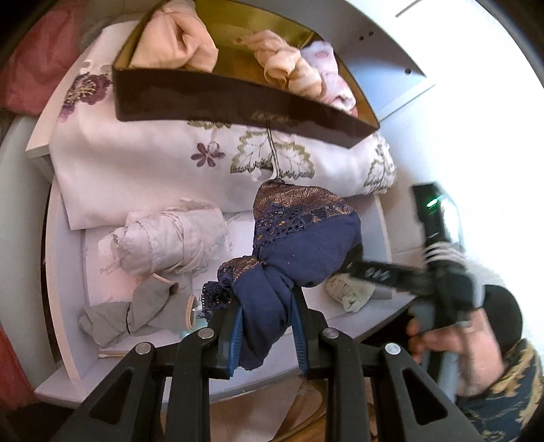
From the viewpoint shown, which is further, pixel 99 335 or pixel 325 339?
pixel 99 335

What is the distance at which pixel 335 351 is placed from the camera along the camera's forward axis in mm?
66

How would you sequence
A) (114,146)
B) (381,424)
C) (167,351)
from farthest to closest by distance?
(114,146) > (167,351) > (381,424)

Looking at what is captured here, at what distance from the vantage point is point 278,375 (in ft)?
0.58

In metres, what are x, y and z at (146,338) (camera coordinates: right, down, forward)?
(-0.130, 0.105, 0.223)

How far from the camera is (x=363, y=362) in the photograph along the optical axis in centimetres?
6.3

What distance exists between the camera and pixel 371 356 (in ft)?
0.21

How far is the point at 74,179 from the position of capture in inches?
6.29

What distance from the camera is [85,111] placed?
5.23 inches

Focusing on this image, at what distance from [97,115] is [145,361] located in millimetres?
199

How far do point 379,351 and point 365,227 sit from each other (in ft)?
1.15

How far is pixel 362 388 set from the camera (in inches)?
1.92

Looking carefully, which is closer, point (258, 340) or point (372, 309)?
point (258, 340)

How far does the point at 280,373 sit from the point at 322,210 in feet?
0.47

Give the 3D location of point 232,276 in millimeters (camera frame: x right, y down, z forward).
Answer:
(-15, 15, 108)

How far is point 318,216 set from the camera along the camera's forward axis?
0.12m

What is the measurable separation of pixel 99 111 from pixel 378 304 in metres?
0.44
